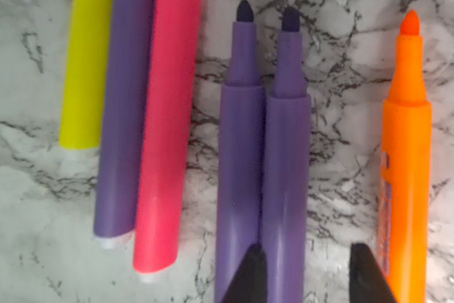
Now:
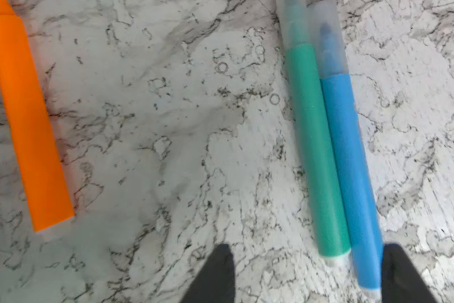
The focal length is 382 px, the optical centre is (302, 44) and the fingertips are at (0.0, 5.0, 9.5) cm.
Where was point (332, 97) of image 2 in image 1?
out of view
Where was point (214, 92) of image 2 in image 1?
out of view
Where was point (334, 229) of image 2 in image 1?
out of view
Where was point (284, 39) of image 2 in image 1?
out of view
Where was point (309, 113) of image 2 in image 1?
out of view
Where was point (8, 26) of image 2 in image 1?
[422, 126]
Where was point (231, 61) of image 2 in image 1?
out of view
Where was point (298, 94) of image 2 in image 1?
out of view
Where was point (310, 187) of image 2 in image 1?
out of view
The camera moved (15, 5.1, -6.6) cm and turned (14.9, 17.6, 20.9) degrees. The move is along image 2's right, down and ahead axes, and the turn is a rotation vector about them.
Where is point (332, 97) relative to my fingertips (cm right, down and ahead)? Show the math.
Match in image 1: out of view, so can't triangulate
Estimated depth ~ 18.7 cm
Right of the camera ~ 1.4 cm
Down from the camera ~ 2.4 cm
Offset = (right, down, depth) - fingertips = (1.4, 2.4, 18.7) - (0.0, 5.0, 9.5) = (1.4, -2.6, 9.2) cm
Would closing now pinch that exact spot? no
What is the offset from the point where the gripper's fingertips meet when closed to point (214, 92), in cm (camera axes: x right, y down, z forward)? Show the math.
Match in image 1: out of view, so can't triangulate
Estimated depth ~ 19.3 cm
Right of the camera = (x - centre x) * depth / focal length = (214 - 302) * 19.3 / 382 = -4.4 cm
Down from the camera = (y - centre y) * depth / focal length = (92 - 44) * 19.3 / 382 = 2.4 cm
Offset = (right, down, depth) - fingertips = (-4.4, 2.4, 19.3) - (0.0, 5.0, 9.5) = (-4.4, -2.6, 9.8) cm
Would closing now pinch that exact spot? no
